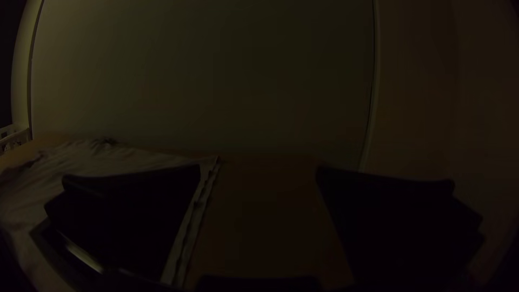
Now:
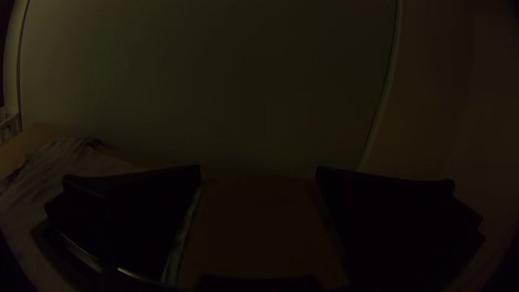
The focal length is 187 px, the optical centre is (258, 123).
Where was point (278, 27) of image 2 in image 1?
[273, 24]
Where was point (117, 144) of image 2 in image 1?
[135, 142]
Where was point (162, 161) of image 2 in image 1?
[180, 151]
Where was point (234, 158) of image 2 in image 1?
[248, 142]
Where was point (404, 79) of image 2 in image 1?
[391, 56]
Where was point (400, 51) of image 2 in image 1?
[383, 32]
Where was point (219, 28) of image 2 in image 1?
[225, 29]
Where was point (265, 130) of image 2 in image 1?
[274, 113]
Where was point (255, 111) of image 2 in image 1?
[263, 96]
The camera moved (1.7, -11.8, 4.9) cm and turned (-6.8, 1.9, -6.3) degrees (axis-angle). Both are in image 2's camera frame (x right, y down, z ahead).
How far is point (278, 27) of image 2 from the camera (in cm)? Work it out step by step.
In image 1: (273, 24)
Lens distortion: too large to triangulate
Depth: about 44.8 cm
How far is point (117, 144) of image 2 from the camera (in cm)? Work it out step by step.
In image 1: (135, 142)
Lens distortion: too large to triangulate
Depth: about 49.2 cm
